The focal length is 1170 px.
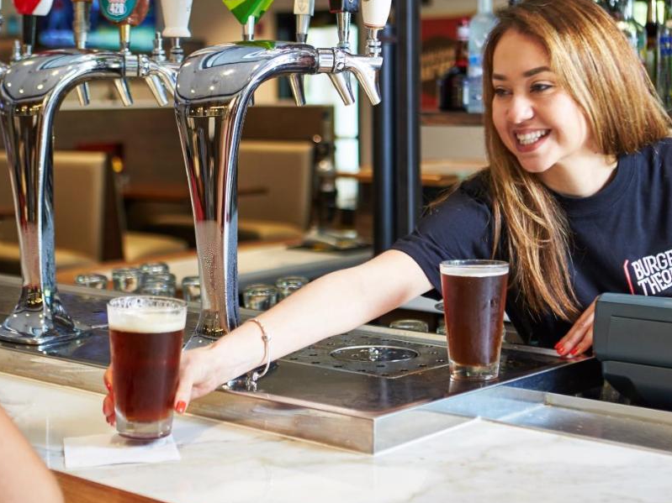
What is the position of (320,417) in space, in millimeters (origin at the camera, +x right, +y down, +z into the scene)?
(-15, 164, 1152)

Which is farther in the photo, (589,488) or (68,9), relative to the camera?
(68,9)

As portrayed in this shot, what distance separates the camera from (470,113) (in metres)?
2.50

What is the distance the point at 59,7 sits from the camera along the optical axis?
921 cm

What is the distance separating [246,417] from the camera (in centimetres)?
122

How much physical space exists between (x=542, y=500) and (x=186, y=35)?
79 cm

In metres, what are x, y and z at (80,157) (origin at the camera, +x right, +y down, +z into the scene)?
(-1.11, -0.41, 5.09)

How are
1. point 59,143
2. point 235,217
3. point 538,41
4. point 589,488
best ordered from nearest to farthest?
point 589,488
point 235,217
point 538,41
point 59,143

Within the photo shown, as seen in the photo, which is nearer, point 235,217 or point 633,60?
point 235,217

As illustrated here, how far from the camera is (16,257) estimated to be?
3.88 meters

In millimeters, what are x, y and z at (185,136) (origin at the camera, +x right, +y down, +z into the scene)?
(-172, -131, 1337)

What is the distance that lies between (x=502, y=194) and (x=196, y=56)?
0.59 meters

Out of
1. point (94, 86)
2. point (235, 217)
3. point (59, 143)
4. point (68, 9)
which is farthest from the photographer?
point (68, 9)

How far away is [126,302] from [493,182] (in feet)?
2.60

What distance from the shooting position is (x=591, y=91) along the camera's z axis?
1.71m

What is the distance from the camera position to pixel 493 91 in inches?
71.6

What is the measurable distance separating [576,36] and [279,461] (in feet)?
2.90

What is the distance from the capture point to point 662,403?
4.14 feet

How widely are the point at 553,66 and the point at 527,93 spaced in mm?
57

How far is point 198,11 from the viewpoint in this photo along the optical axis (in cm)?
1095

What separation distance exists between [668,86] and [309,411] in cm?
147

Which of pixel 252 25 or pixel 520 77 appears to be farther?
pixel 520 77

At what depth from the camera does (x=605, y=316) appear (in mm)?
1251
